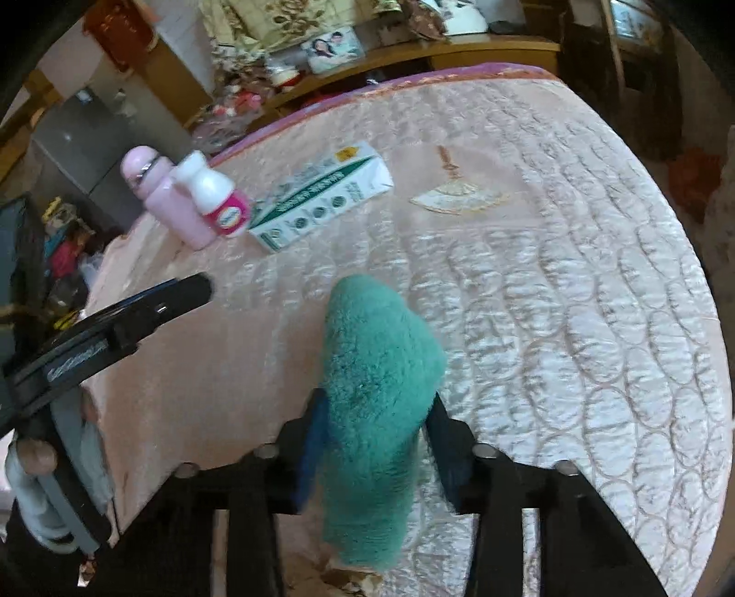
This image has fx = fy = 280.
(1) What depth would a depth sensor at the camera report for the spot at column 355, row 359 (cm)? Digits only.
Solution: 10.2
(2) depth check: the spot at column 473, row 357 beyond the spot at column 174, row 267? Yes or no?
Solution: No.
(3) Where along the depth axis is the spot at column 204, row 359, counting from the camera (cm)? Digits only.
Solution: 21.6
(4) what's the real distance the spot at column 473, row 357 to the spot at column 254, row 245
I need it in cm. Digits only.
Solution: 22.8
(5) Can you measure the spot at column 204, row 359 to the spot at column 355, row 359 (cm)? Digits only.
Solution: 18.1
